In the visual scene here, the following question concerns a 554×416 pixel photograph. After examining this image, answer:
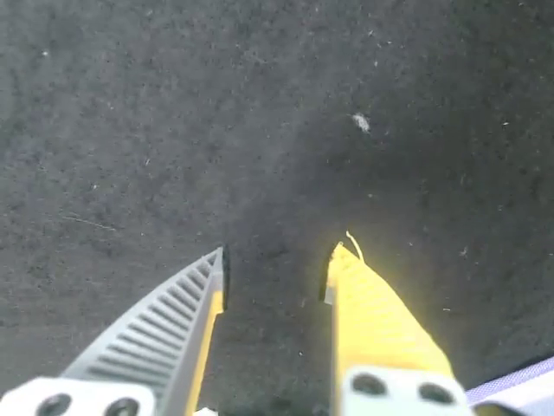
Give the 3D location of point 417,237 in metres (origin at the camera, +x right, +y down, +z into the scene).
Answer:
(0.071, 0.016, 0.188)

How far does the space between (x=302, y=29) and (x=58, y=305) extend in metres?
0.180

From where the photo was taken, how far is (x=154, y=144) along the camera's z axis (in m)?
0.168

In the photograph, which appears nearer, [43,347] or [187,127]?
[187,127]

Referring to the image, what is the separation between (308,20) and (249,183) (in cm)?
7.0

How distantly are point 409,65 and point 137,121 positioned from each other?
0.111m

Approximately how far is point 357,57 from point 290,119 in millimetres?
35

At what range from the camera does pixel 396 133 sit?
16.6 centimetres

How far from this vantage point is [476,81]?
157mm

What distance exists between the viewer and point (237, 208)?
0.181m

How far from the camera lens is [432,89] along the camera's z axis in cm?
15.8

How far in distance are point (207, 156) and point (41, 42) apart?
0.075m

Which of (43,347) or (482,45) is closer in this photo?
(482,45)

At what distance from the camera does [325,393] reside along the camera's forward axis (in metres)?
0.237

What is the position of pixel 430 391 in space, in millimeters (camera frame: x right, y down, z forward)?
(31, 36, 76)

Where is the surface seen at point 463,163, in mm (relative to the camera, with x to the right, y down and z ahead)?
(85, -17, 172)

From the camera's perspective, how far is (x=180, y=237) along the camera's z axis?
0.188 meters

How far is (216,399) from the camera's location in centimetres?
24.0

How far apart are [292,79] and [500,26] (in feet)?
0.262

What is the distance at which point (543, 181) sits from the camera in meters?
0.176
